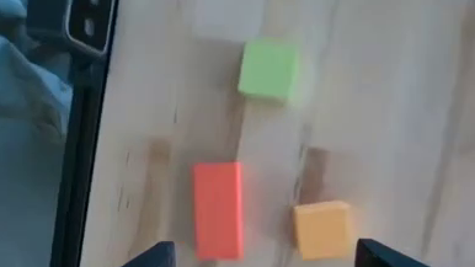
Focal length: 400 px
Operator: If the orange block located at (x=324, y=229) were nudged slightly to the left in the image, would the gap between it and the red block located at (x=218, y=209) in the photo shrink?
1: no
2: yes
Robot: 2: yes
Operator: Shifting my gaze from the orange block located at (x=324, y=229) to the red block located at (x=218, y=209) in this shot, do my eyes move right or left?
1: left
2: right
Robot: 1: left
